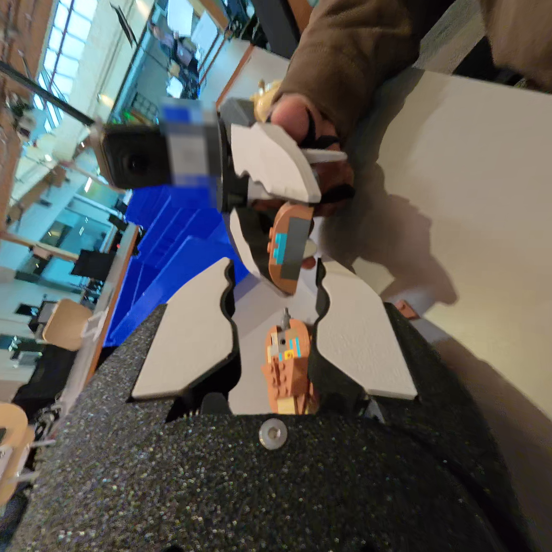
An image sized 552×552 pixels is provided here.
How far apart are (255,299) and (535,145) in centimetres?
26.5

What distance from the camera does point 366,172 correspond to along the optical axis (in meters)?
0.237

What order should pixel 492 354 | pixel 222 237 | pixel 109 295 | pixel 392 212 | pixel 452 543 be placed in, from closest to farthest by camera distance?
pixel 452 543 → pixel 492 354 → pixel 392 212 → pixel 222 237 → pixel 109 295

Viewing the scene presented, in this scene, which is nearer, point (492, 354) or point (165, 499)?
point (165, 499)

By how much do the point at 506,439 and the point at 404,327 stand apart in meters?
0.092

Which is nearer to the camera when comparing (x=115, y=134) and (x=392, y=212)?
(x=115, y=134)

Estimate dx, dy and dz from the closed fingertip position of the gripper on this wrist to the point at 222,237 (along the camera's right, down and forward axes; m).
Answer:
(-0.101, -0.063, 0.298)

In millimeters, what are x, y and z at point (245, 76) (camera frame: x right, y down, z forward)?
(-150, -979, 1136)

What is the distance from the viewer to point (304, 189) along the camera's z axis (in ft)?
0.312

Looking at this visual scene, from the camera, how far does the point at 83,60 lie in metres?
4.445

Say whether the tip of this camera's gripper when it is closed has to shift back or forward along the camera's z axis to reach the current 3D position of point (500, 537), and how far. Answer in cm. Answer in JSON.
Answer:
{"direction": "back", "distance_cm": 10.4}

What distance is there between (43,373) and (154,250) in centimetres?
226.5

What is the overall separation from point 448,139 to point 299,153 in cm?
16.0

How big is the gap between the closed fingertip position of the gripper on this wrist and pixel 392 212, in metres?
0.123

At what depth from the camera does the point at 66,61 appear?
4382 mm

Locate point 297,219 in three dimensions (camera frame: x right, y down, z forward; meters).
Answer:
(0.010, -0.026, 0.106)

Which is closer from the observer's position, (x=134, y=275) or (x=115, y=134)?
(x=115, y=134)

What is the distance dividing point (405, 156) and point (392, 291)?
5.07 inches

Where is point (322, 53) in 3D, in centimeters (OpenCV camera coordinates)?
(4.3, -20.5, 21.3)

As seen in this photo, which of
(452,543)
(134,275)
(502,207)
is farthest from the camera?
(134,275)

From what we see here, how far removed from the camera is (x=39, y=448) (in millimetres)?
1378

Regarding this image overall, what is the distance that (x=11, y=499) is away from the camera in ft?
4.165

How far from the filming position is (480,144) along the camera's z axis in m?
0.167

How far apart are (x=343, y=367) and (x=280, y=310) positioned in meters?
0.188

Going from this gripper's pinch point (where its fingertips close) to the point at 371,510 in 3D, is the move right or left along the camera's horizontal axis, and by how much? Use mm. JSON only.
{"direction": "right", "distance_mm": 17}

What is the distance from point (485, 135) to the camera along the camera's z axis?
166 millimetres

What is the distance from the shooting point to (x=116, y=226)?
15.428 feet
